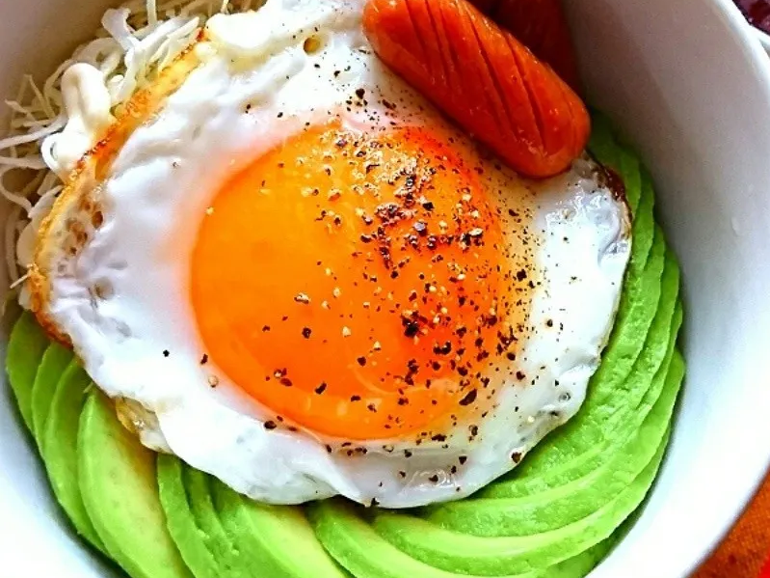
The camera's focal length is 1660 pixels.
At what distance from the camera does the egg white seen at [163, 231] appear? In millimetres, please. Around 275 millimetres.
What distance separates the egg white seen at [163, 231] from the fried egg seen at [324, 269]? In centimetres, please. Around 2.8 centimetres.
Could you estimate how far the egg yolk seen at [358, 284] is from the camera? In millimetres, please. Around 274 millimetres.
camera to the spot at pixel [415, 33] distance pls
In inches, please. Around 10.9 inches.
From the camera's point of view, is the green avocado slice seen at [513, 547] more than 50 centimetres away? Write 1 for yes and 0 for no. 0
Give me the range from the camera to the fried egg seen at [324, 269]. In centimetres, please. Around 27.4 centimetres.
